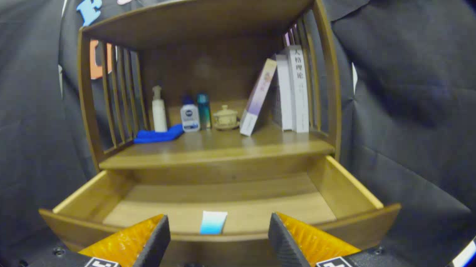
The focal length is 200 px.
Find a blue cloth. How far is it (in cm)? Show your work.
Location: (158, 134)
Opposite edges: (133, 139), (183, 131)
Size in the image = √((183 − 133)² + (139 − 131)²) = 51 px
Actual size ≈ 16.2 cm
Distance = focal length × actual size / size in the image = 200 × 16.2 / 51 = 63.5 cm
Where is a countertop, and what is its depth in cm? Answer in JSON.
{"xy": [217, 151], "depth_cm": 44.1}
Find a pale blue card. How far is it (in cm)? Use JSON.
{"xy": [213, 222], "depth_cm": 34.2}
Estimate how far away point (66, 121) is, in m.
0.98
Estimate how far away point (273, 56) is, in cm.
52.5
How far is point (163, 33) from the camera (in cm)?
50.6
